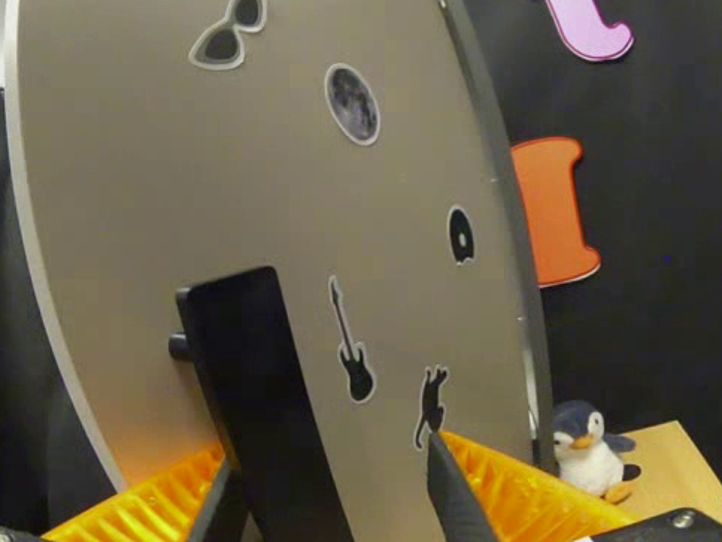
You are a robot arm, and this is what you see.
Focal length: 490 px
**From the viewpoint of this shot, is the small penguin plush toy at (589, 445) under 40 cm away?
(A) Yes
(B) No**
B

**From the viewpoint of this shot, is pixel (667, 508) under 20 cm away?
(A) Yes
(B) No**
B

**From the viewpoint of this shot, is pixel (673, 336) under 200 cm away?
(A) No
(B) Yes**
B

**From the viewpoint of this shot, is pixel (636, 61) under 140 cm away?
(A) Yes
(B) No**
A

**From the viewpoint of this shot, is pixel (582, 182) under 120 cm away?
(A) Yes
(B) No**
A

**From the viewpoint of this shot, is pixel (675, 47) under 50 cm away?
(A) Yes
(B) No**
B

